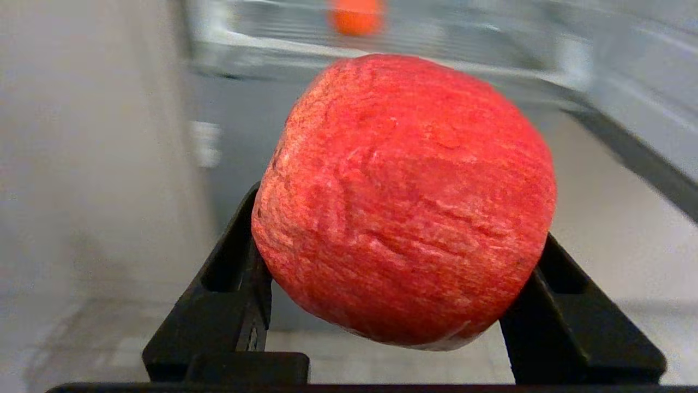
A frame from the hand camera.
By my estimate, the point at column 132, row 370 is 0.83 meters from the camera.
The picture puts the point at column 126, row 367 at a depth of 0.83 meters.
